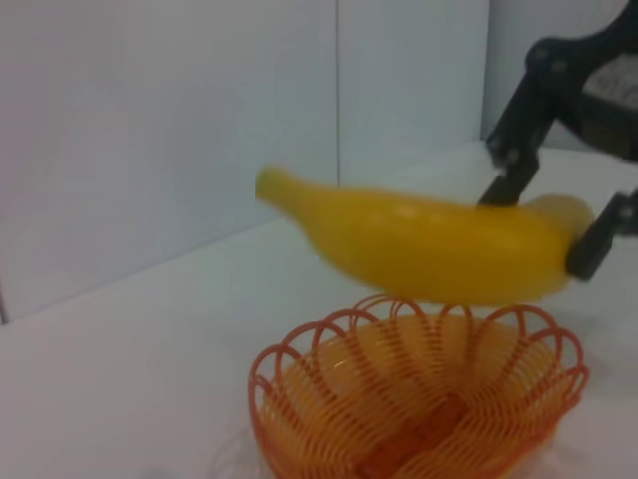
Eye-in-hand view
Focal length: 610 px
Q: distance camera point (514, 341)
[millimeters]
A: Around 332 mm.
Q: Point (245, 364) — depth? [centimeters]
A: Looks like 37.8 cm.
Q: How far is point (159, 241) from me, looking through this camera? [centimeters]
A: That's 52.4 cm.
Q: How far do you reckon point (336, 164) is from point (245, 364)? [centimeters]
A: Around 35.5 cm.
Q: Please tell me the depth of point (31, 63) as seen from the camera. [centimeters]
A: It's 40.4 cm away.
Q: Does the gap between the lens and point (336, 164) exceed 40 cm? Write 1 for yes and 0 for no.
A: 1
